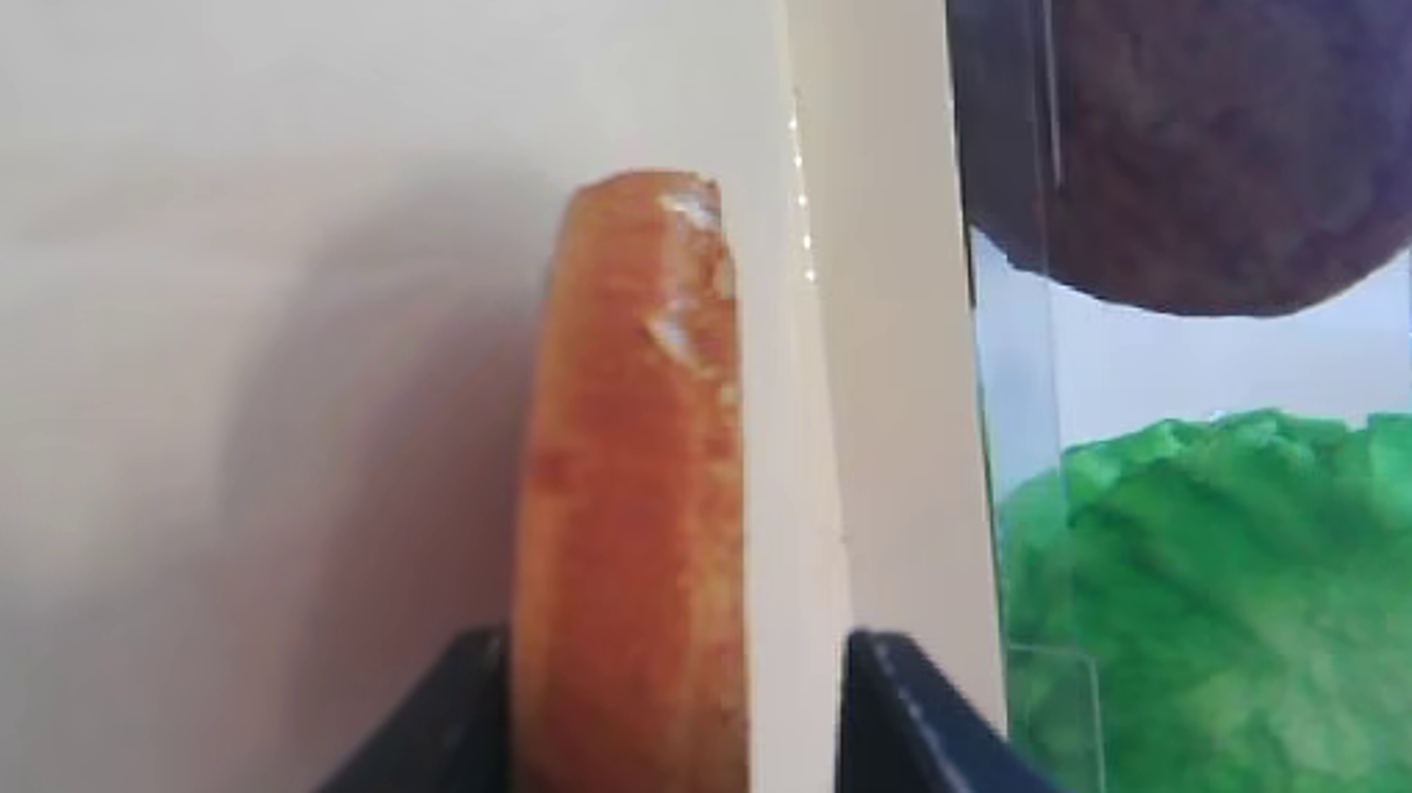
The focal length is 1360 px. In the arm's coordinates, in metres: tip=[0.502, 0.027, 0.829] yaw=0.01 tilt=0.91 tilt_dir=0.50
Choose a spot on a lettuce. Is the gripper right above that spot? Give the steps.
Lettuce: at (1307, 614)
Going straight down, the gripper lands at: (353, 620)
Offset right in the picture ≈ 0.161 m
Offset up in the picture ≈ -0.015 m
Picture right, in the arm's axes = (cos(yaw), sin(yaw)) = (cos(0.01), sin(0.01)) = (1.000, 0.010)
Picture up, in the arm's axes = (-sin(yaw), cos(yaw)) = (-0.010, 1.000)
Move = offset right · picture right + offset up · picture up = 0.161 · (1.000, 0.010) + (-0.015) · (-0.010, 1.000) = (0.161, -0.013) m
Goal = tip + move = (0.502, 0.027) + (0.161, -0.013) = (0.663, 0.014) m
Distance to move = √(0.161² + (-0.013)²) = 0.162 m
Lined up (within 0.02 m)? 0.162 ≥ 0.02, so no
